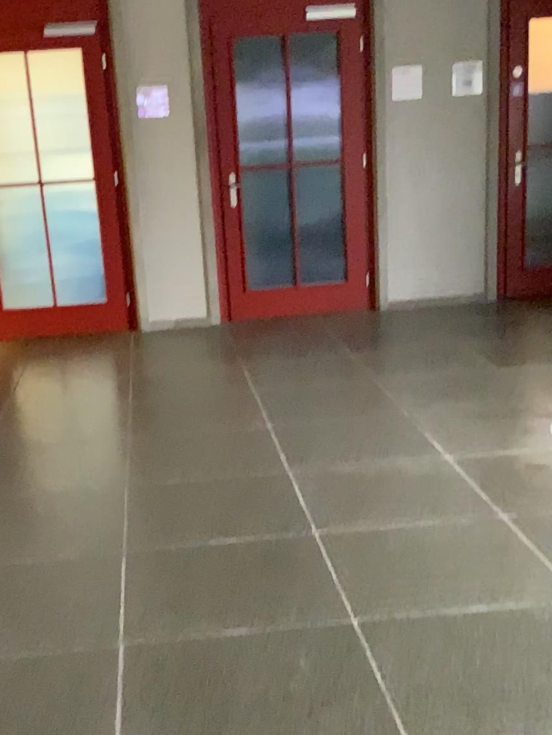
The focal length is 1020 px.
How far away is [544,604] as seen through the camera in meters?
3.06

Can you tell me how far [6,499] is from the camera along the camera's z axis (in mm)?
4119

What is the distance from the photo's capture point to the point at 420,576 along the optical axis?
10.7 feet

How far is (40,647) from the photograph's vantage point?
290cm

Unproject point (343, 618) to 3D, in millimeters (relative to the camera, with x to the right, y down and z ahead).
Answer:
(200, 750, 3011)

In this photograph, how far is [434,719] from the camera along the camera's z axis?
2.48 metres

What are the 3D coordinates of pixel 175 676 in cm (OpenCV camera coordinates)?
(-27, 84, 272)

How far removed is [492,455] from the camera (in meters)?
4.38

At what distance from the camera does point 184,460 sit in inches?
176

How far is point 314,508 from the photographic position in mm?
3867

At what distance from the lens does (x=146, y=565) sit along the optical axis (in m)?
3.42
